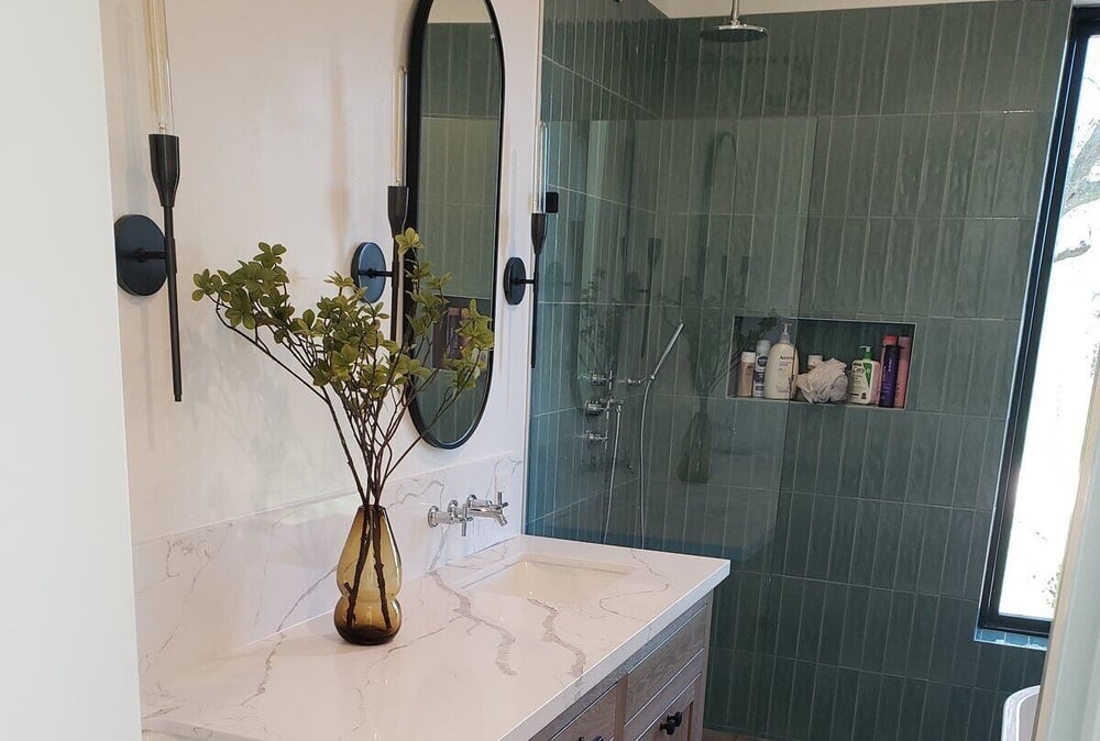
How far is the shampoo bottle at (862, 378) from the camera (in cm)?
300.8
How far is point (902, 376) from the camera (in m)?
2.973
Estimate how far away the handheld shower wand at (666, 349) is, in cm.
272.5
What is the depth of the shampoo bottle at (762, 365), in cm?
272.7
